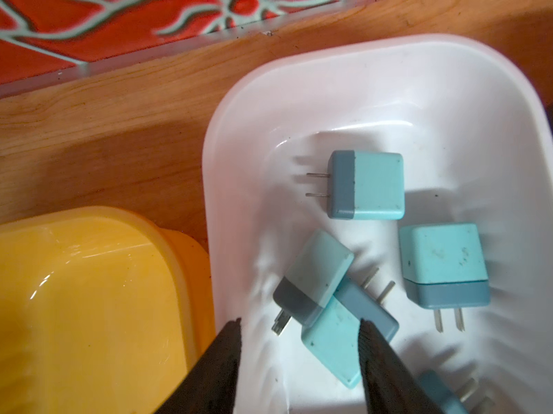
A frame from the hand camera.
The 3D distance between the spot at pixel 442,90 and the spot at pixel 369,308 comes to 0.13 meters.
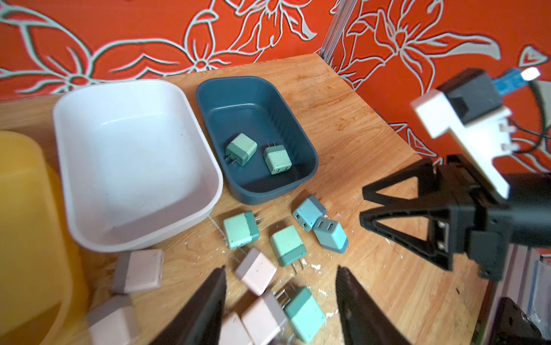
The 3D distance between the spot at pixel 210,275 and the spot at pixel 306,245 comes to 0.26 meters.
